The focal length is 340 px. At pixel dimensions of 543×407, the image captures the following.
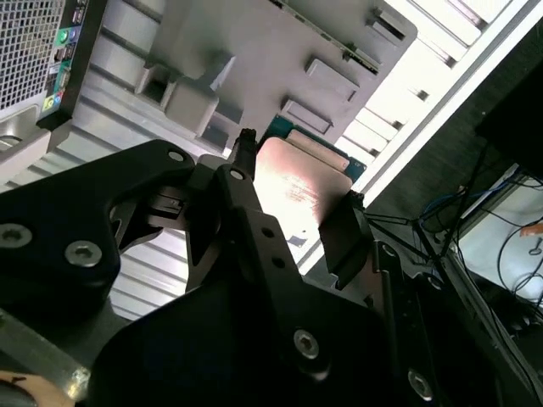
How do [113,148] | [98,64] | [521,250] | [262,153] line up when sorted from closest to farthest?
[262,153]
[98,64]
[113,148]
[521,250]

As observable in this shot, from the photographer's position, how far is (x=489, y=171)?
51.38 inches

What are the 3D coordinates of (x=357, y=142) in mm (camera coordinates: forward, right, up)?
(393, 102, 69)

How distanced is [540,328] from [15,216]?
7.435 feet

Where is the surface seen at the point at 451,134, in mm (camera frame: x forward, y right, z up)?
(1253, 681, 253)

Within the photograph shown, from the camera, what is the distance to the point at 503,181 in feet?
3.470

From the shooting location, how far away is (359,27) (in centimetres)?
32.0

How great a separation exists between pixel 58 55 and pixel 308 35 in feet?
0.767

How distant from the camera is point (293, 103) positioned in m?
0.352

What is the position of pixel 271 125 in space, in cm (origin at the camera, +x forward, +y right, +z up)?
(13.1, 0.0, 3.0)

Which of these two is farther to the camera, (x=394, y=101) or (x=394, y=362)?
(x=394, y=101)

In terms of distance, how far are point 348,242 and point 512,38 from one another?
335 mm

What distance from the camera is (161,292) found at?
21.09 inches

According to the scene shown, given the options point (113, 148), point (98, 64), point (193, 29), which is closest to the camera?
point (193, 29)

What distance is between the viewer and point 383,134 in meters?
0.386

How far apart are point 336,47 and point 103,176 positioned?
0.306 m

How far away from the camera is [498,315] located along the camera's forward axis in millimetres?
1715

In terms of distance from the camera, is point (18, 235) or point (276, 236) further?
point (276, 236)

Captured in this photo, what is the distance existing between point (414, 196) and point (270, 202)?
1.401 metres

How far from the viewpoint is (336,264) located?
135 mm

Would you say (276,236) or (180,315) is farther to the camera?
(276,236)

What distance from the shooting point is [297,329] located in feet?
0.208

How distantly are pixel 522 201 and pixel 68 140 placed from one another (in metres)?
1.445
